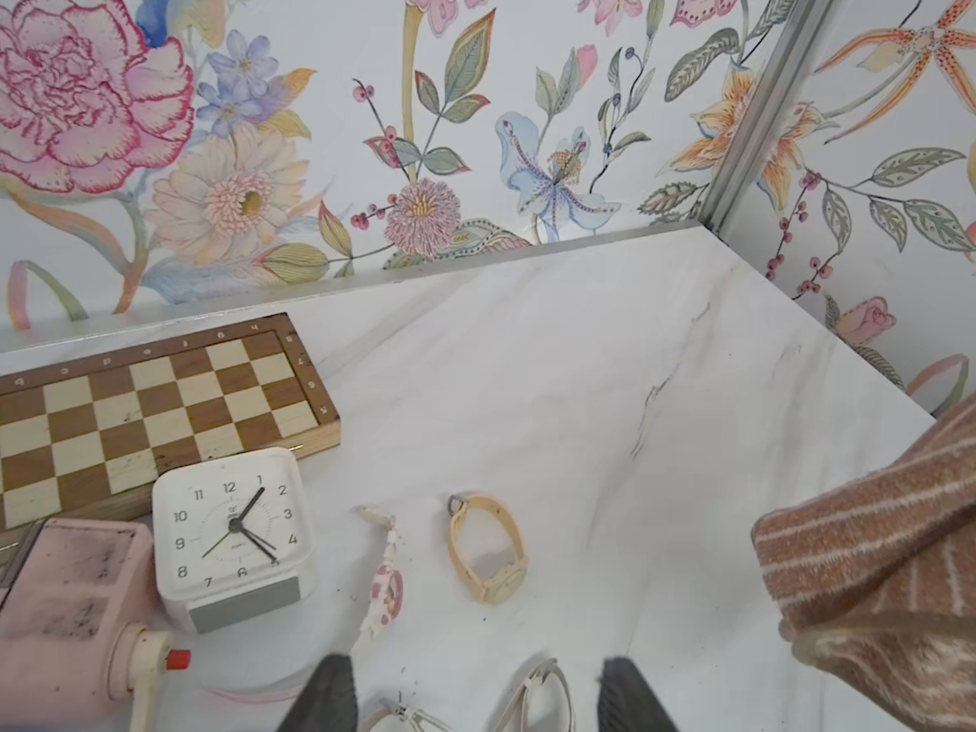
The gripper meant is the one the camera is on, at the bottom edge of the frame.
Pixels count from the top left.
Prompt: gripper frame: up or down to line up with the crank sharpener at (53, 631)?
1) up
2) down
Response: 2) down

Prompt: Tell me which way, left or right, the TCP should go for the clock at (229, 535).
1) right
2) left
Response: 2) left

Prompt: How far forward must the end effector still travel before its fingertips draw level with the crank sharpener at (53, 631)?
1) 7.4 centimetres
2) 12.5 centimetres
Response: 2) 12.5 centimetres

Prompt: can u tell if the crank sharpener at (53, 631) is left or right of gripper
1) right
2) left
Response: 2) left

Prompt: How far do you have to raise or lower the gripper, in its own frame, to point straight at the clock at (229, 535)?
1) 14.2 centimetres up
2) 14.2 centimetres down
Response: 2) 14.2 centimetres down

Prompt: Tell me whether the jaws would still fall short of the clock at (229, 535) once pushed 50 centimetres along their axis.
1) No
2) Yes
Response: 1) No

